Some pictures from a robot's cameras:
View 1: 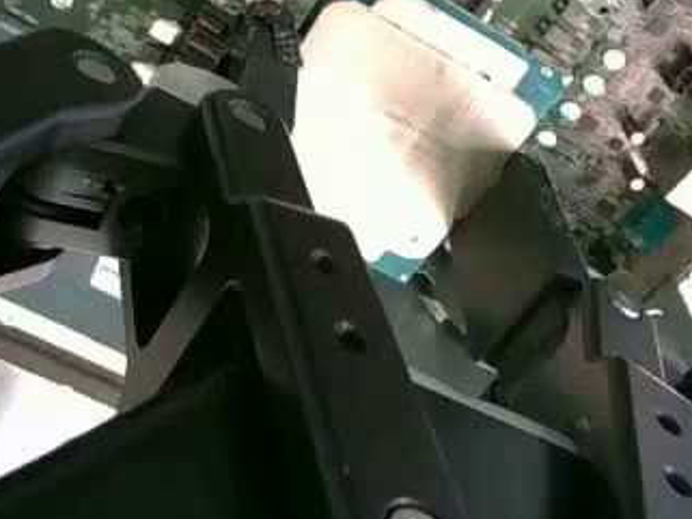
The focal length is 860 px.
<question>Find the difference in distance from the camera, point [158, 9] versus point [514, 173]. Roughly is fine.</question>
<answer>16 cm</answer>
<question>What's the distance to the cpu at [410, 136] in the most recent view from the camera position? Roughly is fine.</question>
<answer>15 cm</answer>
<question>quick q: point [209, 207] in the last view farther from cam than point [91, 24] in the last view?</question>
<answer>nope</answer>
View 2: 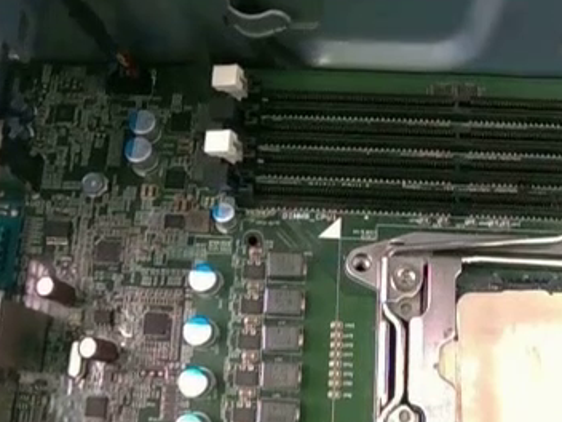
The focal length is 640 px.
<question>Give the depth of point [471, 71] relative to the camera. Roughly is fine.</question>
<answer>20 cm</answer>
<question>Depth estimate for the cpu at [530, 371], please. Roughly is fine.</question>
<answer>16 cm</answer>
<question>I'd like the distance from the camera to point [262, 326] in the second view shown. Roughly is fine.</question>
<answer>18 cm</answer>
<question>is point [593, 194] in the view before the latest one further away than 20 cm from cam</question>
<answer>yep</answer>
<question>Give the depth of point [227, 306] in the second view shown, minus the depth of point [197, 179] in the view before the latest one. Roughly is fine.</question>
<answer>8 cm</answer>
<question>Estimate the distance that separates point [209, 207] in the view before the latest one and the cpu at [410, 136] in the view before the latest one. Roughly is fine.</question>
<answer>6 cm</answer>
